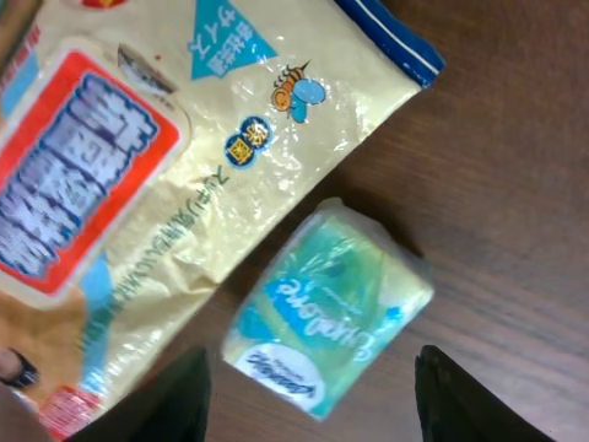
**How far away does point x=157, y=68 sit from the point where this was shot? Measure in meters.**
0.137 meters.

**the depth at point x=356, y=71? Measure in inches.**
4.9 inches.

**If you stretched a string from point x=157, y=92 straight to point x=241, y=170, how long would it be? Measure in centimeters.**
3.9 centimeters.

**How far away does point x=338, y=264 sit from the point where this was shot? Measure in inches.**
5.5 inches.

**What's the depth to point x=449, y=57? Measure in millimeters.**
141 millimeters.

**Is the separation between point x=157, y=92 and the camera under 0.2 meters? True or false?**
True.

